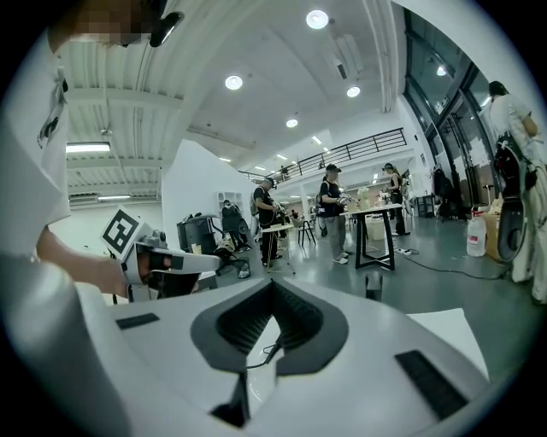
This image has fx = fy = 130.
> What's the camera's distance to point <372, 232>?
About 248.1 centimetres.
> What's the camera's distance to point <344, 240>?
About 177.6 centimetres.
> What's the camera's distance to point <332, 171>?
About 181.1 centimetres.
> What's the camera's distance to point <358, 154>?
About 502.8 centimetres.
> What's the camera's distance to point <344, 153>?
About 521.6 centimetres.
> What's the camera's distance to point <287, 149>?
About 765.0 centimetres.
